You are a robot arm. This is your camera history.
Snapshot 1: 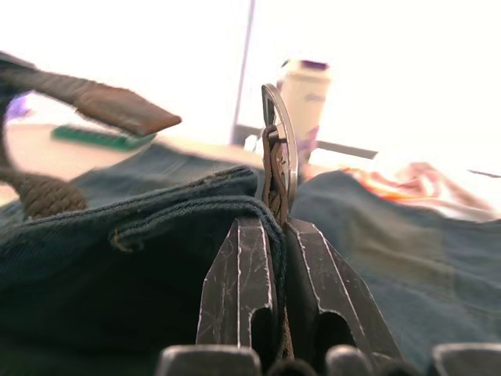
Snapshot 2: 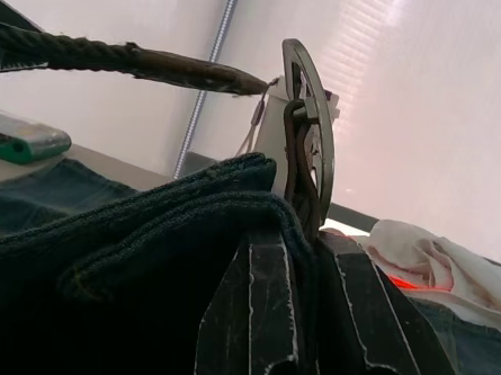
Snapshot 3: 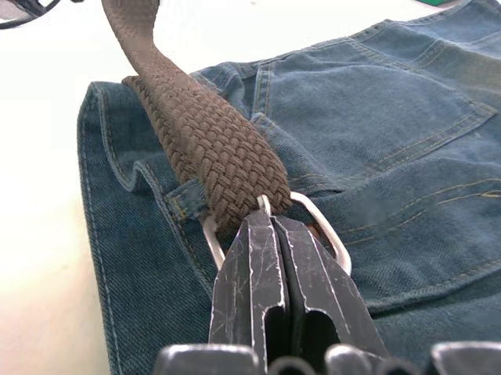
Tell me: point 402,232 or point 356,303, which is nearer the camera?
Point 356,303, it seems.

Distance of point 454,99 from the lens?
I'd estimate 216 millimetres.

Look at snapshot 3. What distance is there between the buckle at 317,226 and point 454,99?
They're about 173 millimetres apart.

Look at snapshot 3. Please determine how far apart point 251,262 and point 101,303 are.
About 80 millimetres apart.

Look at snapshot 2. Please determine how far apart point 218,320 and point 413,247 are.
528 millimetres

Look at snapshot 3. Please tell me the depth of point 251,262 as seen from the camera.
The depth is 66 millimetres.

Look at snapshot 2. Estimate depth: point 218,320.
Its depth is about 67 millimetres.

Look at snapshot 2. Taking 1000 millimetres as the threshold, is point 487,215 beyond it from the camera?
Nope.

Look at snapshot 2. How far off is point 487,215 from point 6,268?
Around 837 millimetres.

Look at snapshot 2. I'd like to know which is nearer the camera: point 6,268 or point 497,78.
Point 6,268 sits closer.

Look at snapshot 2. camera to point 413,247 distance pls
Roughly 548 millimetres.

